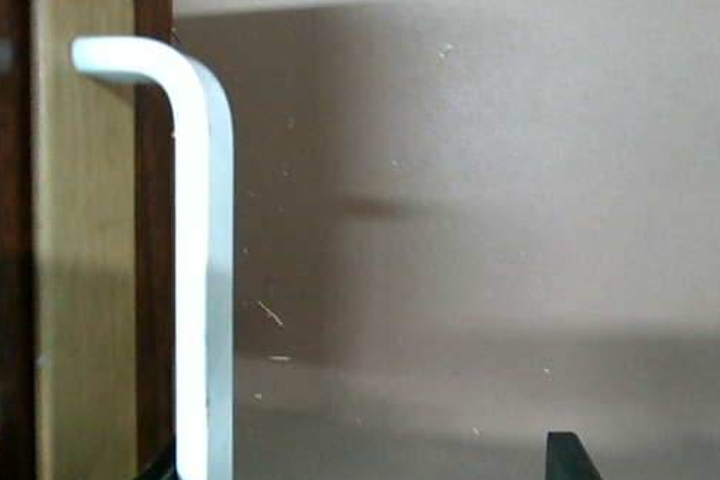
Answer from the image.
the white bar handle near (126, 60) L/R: left
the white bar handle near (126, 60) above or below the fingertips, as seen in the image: above
